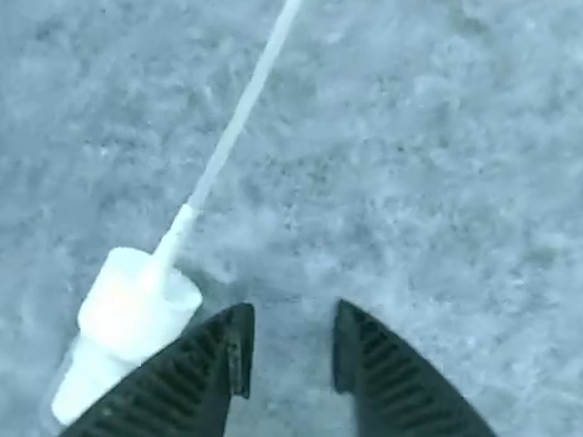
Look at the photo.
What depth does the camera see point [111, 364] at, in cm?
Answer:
About 12.4 cm.
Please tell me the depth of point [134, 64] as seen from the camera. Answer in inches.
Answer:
About 5.4 in.
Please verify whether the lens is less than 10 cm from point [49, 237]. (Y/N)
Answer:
N.
